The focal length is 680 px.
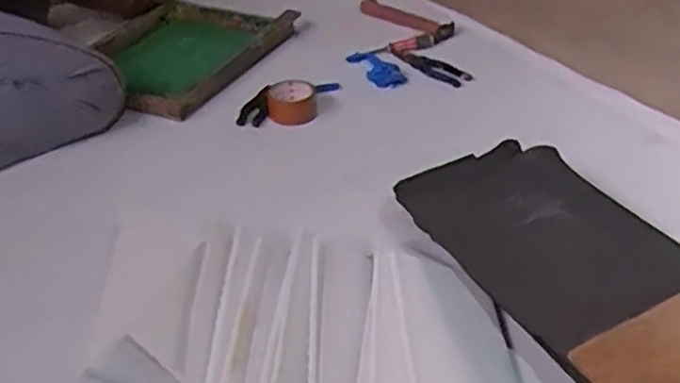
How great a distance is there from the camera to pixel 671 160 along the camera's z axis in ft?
3.603

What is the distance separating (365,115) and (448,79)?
21.5 centimetres

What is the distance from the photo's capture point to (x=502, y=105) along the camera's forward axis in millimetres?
1265

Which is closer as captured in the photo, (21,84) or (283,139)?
(21,84)

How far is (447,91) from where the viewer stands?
1.342 metres

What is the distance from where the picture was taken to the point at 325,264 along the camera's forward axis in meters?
0.803

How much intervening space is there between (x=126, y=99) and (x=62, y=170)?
0.565 feet

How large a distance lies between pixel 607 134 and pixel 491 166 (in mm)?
329

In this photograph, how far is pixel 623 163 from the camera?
1.109 metres

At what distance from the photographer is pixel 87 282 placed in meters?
1.133

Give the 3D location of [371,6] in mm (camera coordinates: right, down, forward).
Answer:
(77, -454, 1663)

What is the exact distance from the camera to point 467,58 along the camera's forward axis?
1.421 m

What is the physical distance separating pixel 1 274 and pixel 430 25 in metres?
1.027

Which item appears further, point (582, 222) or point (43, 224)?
point (43, 224)

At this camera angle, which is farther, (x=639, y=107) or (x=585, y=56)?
(x=585, y=56)

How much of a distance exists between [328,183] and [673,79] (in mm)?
743

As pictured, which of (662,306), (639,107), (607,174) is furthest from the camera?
(639,107)

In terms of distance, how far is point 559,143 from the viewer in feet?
3.823

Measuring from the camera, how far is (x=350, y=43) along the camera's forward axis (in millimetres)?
1510

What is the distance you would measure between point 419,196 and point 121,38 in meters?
0.936

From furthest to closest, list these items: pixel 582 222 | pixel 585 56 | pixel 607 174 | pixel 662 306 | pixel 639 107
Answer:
pixel 585 56 > pixel 639 107 > pixel 607 174 > pixel 582 222 > pixel 662 306

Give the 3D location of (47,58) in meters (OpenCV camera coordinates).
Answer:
(-0.493, -0.225, 1.142)

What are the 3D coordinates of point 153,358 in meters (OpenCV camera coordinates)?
(-0.188, 0.167, 0.679)
